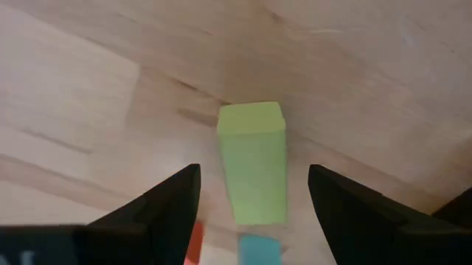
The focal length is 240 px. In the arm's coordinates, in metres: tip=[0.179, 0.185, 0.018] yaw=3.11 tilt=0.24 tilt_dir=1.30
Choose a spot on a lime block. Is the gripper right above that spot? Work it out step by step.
Lime block: at (253, 162)
Going straight down, the gripper lands at: (258, 169)
Offset right in the image ≈ -0.003 m
Offset up in the image ≈ 0.004 m
Image right, in the arm's axes = (cos(yaw), sin(yaw)) = (cos(3.11), sin(3.11)) = (-1.000, 0.032)
Image up, in the arm's axes = (-sin(yaw), cos(yaw)) = (-0.032, -1.000)
Move = offset right × image right + offset up × image up = -0.003 × (-1.000, 0.032) + 0.004 × (-0.032, -1.000) = (0.003, -0.004) m
New position = tip + move = (0.179, 0.185) + (0.003, -0.004) = (0.182, 0.181) m
Length of the move = √(0.003² + (-0.004)²) = 0.005 m
Lined up (within 0.02 m)? 0.005 < 0.02, so yes
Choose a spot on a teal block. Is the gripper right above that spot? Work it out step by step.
Teal block: at (257, 249)
Going straight down, the gripper lands at: (258, 169)
Offset right in the image ≈ 0.005 m
Offset up in the image ≈ -0.087 m
Image right, in the arm's axes = (cos(yaw), sin(yaw)) = (cos(3.11), sin(3.11)) = (-1.000, 0.032)
Image up, in the arm's axes = (-sin(yaw), cos(yaw)) = (-0.032, -1.000)
Move = offset right × image right + offset up × image up = 0.005 × (-1.000, 0.032) + (-0.087) × (-0.032, -1.000) = (-0.002, 0.087) m
New position = tip + move = (0.179, 0.185) + (-0.002, 0.087) = (0.177, 0.272) m
Length of the move = √((-0.002)² + 0.087²) = 0.087 m
Lined up (within 0.02 m)? 0.087 ≥ 0.02, so no
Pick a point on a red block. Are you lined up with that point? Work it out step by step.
Red block: at (196, 239)
Going straight down, the gripper lands at: (258, 169)
Offset right in the image ≈ -0.038 m
Offset up in the image ≈ -0.077 m
Image right, in the arm's axes = (cos(yaw), sin(yaw)) = (cos(3.11), sin(3.11)) = (-1.000, 0.032)
Image up, in the arm's axes = (-sin(yaw), cos(yaw)) = (-0.032, -1.000)
Move = offset right × image right + offset up × image up = -0.038 × (-1.000, 0.032) + (-0.077) × (-0.032, -1.000) = (0.040, 0.076) m
New position = tip + move = (0.179, 0.185) + (0.040, 0.076) = (0.219, 0.261) m
Length of the move = √(0.040² + 0.076²) = 0.086 m
Lined up (within 0.02 m)? 0.086 ≥ 0.02, so no
